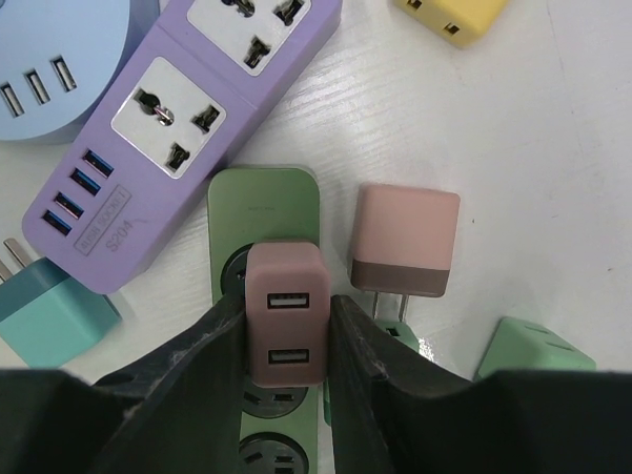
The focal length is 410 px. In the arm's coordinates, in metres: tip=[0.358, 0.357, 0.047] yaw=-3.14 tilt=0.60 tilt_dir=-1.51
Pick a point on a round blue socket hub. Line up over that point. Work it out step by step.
Round blue socket hub: pixel (39, 58)
Spot straight below the gripper: (287, 300)
Error right in the image: about -0.095 m
Error up in the image: about 0.085 m
Image right, in the arm's axes = (cos(yaw), sin(yaw)) = (cos(-3.14), sin(-3.14)) = (-1.000, -0.002)
Image up, in the arm's axes = (-sin(yaw), cos(yaw)) = (0.002, -1.000)
Move = error right * image right + error up * image up = -0.095 * (-1.000, -0.002) + 0.085 * (0.002, -1.000) = (0.095, -0.085) m
Target = tip + move = (0.358, 0.357) + (0.095, -0.085) = (0.453, 0.272) m
Distance to move = sqrt(0.095^2 + (-0.085)^2) = 0.127 m
Already lined up (within 0.02 m)? 0.127 >= 0.02, so no
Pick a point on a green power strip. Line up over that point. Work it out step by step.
Green power strip: pixel (259, 204)
Spot straight below the gripper: (287, 300)
Error right in the image: about -0.013 m
Error up in the image: about 0.031 m
Image right, in the arm's axes = (cos(yaw), sin(yaw)) = (cos(-3.14), sin(-3.14)) = (-1.000, -0.002)
Image up, in the arm's axes = (-sin(yaw), cos(yaw)) = (0.002, -1.000)
Move = error right * image right + error up * image up = -0.013 * (-1.000, -0.002) + 0.031 * (0.002, -1.000) = (0.013, -0.031) m
Target = tip + move = (0.358, 0.357) + (0.013, -0.031) = (0.371, 0.326) m
Distance to move = sqrt(0.013^2 + (-0.031)^2) = 0.034 m
Already lined up (within 0.02 m)? 0.034 >= 0.02, so no
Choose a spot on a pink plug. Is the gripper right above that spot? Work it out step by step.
Pink plug: pixel (287, 272)
Spot straight below the gripper: (287, 300)
Error right in the image: about 0.001 m
Error up in the image: about 0.017 m
Image right, in the arm's axes = (cos(yaw), sin(yaw)) = (cos(-3.14), sin(-3.14)) = (-1.000, -0.002)
Image up, in the arm's axes = (-sin(yaw), cos(yaw)) = (0.002, -1.000)
Move = error right * image right + error up * image up = 0.001 * (-1.000, -0.002) + 0.017 * (0.002, -1.000) = (-0.001, -0.017) m
Target = tip + move = (0.358, 0.357) + (-0.001, -0.017) = (0.357, 0.340) m
Distance to move = sqrt((-0.001)^2 + (-0.017)^2) = 0.017 m
Lined up (within 0.02 m)? 0.017 < 0.02, so yes
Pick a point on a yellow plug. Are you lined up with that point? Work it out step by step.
Yellow plug: pixel (460, 21)
Spot straight below the gripper: (287, 300)
Error right in the image: about 0.062 m
Error up in the image: about 0.100 m
Image right, in the arm's axes = (cos(yaw), sin(yaw)) = (cos(-3.14), sin(-3.14)) = (-1.000, -0.002)
Image up, in the arm's axes = (-sin(yaw), cos(yaw)) = (0.002, -1.000)
Move = error right * image right + error up * image up = 0.062 * (-1.000, -0.002) + 0.100 * (0.002, -1.000) = (-0.062, -0.100) m
Target = tip + move = (0.358, 0.357) + (-0.062, -0.100) = (0.296, 0.257) m
Distance to move = sqrt((-0.062)^2 + (-0.100)^2) = 0.118 m
Lined up (within 0.02 m)? 0.118 >= 0.02, so no
